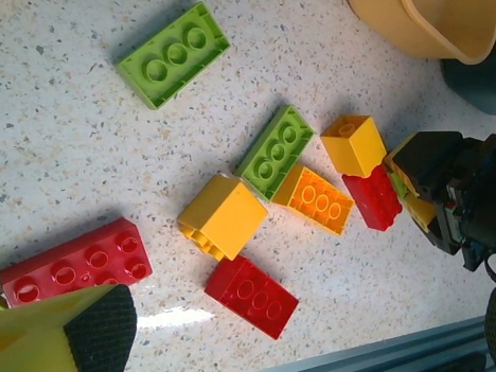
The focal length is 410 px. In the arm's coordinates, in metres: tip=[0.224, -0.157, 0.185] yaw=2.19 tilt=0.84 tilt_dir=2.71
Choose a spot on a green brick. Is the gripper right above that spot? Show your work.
Green brick: at (159, 69)
Where the gripper would land: (86, 197)
Gap right in the image ≈ 0.039 m
Gap up in the image ≈ 0.070 m
Image right, in the arm's axes = (cos(yaw), sin(yaw)) = (cos(2.19), sin(2.19)) = (-0.580, 0.814)
Image up, in the arm's axes = (-sin(yaw), cos(yaw)) = (-0.814, -0.580)
Move = gap right * image right + gap up * image up = 0.039 * (-0.580, 0.814) + 0.070 * (-0.814, -0.580) = (-0.080, -0.009) m
Goal = tip + move = (0.224, -0.157) + (-0.080, -0.009) = (0.144, -0.166) m
Distance to move = sqrt((-0.080)^2 + (-0.009)^2) = 0.081 m
Lined up (within 0.02 m)? 0.081 >= 0.02, so no
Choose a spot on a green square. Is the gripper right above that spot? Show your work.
Green square: at (265, 167)
Where the gripper would land: (86, 197)
Gap right in the image ≈ 0.114 m
Gap up in the image ≈ 0.007 m
Image right, in the arm's axes = (cos(yaw), sin(yaw)) = (cos(2.19), sin(2.19)) = (-0.580, 0.814)
Image up, in the arm's axes = (-sin(yaw), cos(yaw)) = (-0.814, -0.580)
Move = gap right * image right + gap up * image up = 0.114 * (-0.580, 0.814) + 0.007 * (-0.814, -0.580) = (-0.072, 0.089) m
Goal = tip + move = (0.224, -0.157) + (-0.072, 0.089) = (0.152, -0.068) m
Distance to move = sqrt((-0.072)^2 + 0.089^2) = 0.114 m
Lined up (within 0.02 m)? 0.114 >= 0.02, so no
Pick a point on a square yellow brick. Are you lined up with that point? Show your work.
Square yellow brick: at (223, 217)
Where the gripper would land: (86, 197)
Gap right in the image ≈ 0.066 m
Gap up in the image ≈ -0.016 m
Image right, in the arm's axes = (cos(yaw), sin(yaw)) = (cos(2.19), sin(2.19)) = (-0.580, 0.814)
Image up, in the arm's axes = (-sin(yaw), cos(yaw)) = (-0.814, -0.580)
Move = gap right * image right + gap up * image up = 0.066 * (-0.580, 0.814) + (-0.016) * (-0.814, -0.580) = (-0.025, 0.063) m
Goal = tip + move = (0.224, -0.157) + (-0.025, 0.063) = (0.199, -0.094) m
Distance to move = sqrt((-0.025)^2 + 0.063^2) = 0.068 m
Lined up (within 0.02 m)? 0.068 >= 0.02, so no
